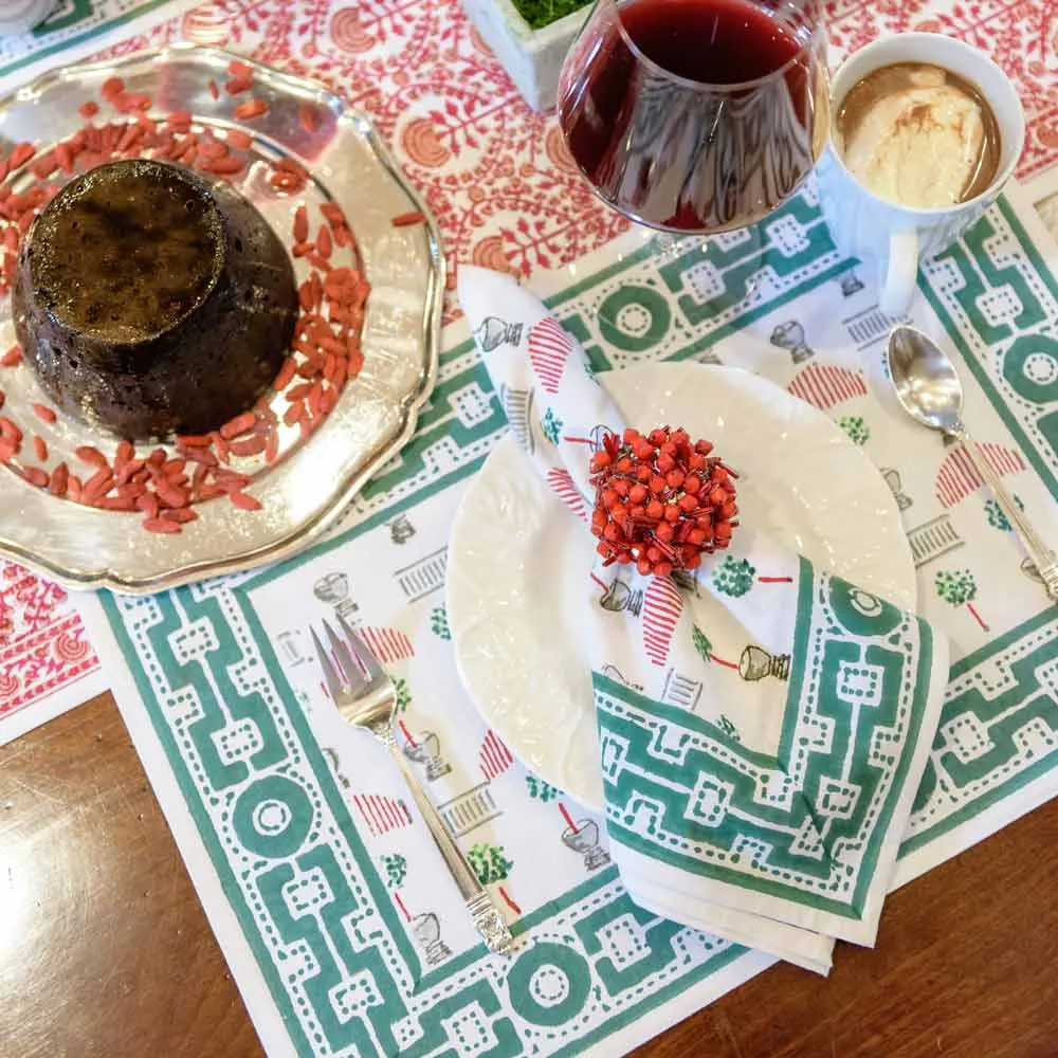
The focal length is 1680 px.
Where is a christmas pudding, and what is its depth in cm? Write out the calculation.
Pixel: (152, 299)
Endpoints: (30, 230), (277, 371)
Size in pixels = sqrt((277 - 30)^2 + (371 - 230)^2) = 284 px
Physical size: about 12.2 cm
Distance = focal length * physical size / size in pixels = 1680 * 12.2 / 284 = 72.2 cm
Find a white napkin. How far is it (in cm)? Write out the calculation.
Pixel: (729, 689)
Endpoints: (486, 271), (872, 943)
Size in pixels = sqrt((872 - 486)^2 + (943 - 271)^2) = 775 px
Physical size: about 32.0 cm
Distance = focal length * physical size / size in pixels = 1680 * 32.0 / 775 = 69.4 cm
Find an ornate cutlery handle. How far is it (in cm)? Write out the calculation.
Pixel: (456, 860)
Endpoints: (382, 729), (507, 953)
Size in pixels = sqrt((507 - 382)^2 + (953 - 729)^2) = 257 px
Physical size: about 10.9 cm
Distance = focal length * physical size / size in pixels = 1680 * 10.9 / 257 = 71.3 cm
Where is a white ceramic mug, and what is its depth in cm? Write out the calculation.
Pixel: (909, 223)
Endpoints: (879, 304), (958, 41)
Size in pixels = sqrt((958 - 879)^2 + (304 - 41)^2) = 275 px
Physical size: about 11.9 cm
Distance = focal length * physical size / size in pixels = 1680 * 11.9 / 275 = 72.7 cm
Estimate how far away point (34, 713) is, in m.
0.741
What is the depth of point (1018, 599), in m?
0.739
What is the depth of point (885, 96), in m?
0.734
